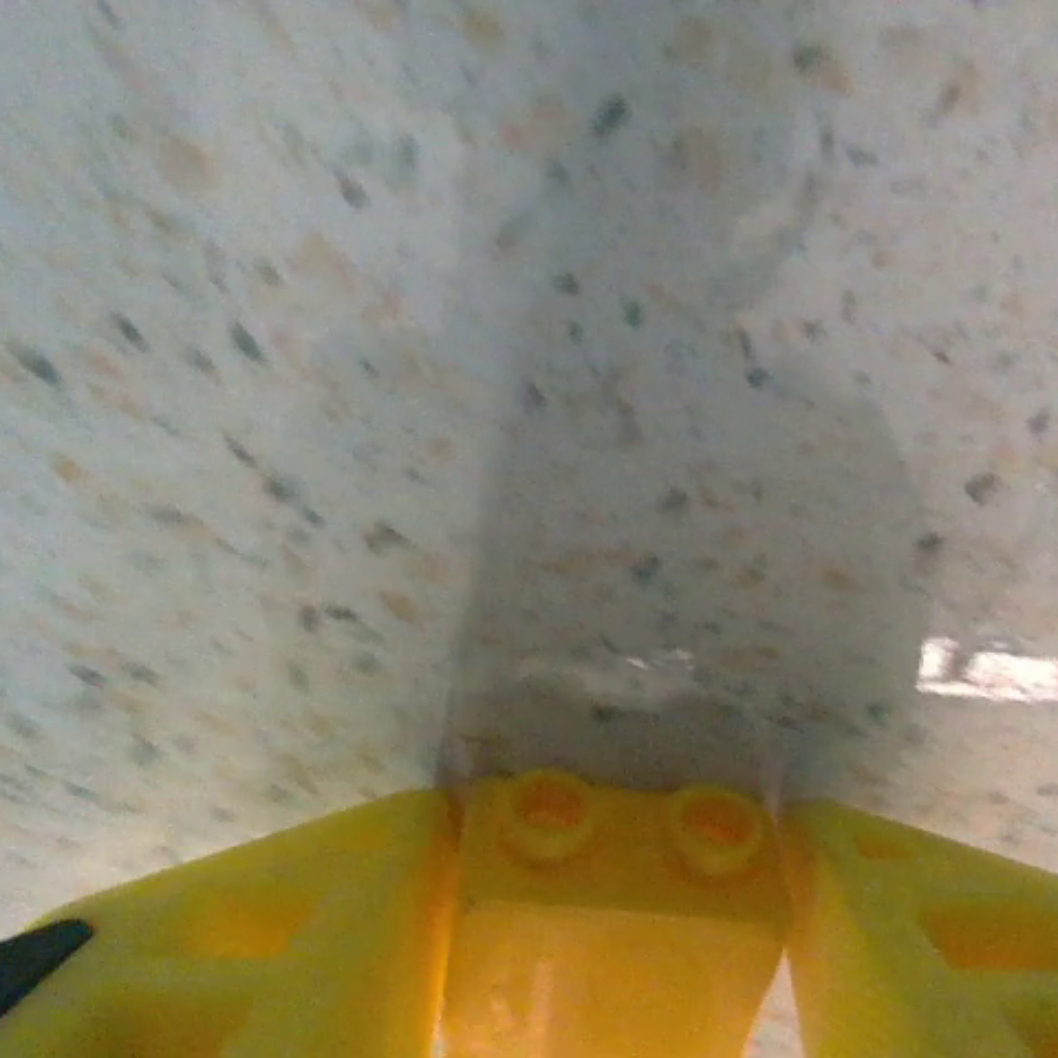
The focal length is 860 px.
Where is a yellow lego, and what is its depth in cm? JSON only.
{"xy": [622, 913], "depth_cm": 7.6}
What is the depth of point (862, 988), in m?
0.06
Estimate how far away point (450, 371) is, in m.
0.07
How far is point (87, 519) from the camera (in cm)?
7.5
